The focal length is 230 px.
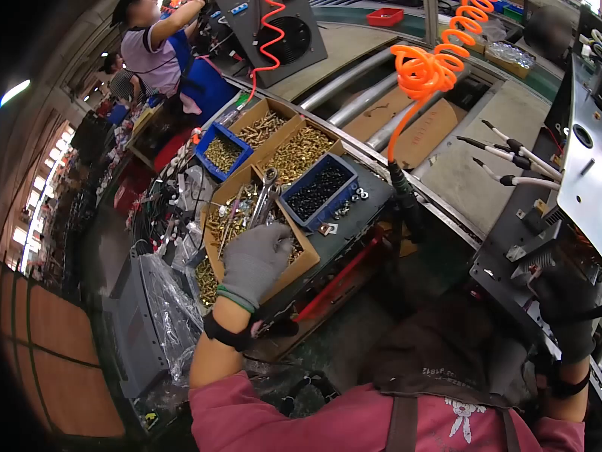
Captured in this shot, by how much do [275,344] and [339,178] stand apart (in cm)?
67.8

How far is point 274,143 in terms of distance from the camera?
53.3cm

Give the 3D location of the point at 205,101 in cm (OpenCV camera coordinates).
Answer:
(-42.3, -51.9, 82.1)

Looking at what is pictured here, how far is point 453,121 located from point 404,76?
543 millimetres

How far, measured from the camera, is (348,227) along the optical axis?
1.406 ft

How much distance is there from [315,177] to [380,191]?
0.136 meters

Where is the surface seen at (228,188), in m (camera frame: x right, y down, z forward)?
(-0.171, -0.088, 0.522)

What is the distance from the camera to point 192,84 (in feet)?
2.583

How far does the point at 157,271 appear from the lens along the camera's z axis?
45.9 centimetres

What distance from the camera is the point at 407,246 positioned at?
97.4 centimetres

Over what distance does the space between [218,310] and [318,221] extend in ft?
0.834

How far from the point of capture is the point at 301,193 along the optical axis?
0.469 metres

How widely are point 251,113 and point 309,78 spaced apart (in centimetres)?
28.5

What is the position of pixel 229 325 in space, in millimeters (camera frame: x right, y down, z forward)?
(-94, 124, 265)

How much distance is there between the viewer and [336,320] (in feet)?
3.592

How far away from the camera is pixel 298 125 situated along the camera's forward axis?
52.8 centimetres

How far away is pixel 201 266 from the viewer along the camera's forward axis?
19.83 inches

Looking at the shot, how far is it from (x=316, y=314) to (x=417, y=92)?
0.734 meters
